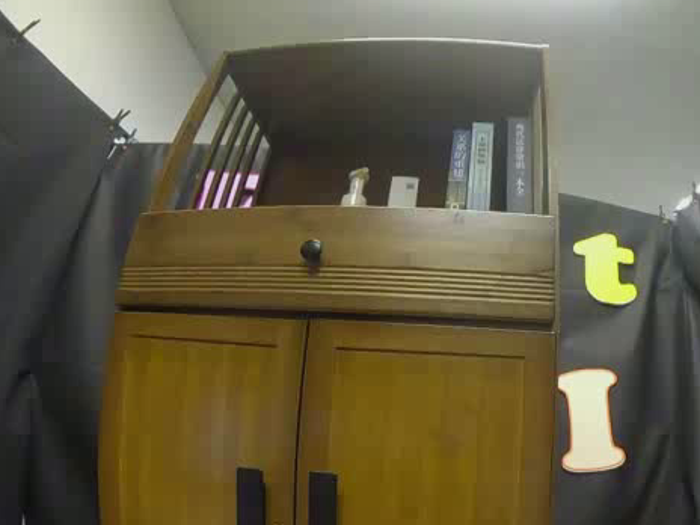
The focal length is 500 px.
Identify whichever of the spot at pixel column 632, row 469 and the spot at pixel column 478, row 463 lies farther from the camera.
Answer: The farther one is the spot at pixel column 632, row 469.
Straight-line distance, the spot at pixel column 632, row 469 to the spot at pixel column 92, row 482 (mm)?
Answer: approx 1491 mm
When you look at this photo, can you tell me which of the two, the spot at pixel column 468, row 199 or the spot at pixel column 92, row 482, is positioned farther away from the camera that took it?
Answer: The spot at pixel column 92, row 482 is further away.
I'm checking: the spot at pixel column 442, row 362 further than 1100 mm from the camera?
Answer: No
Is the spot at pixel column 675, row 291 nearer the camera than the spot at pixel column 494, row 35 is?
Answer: Yes
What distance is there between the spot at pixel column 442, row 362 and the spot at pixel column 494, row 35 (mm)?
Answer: It's about 1784 mm.
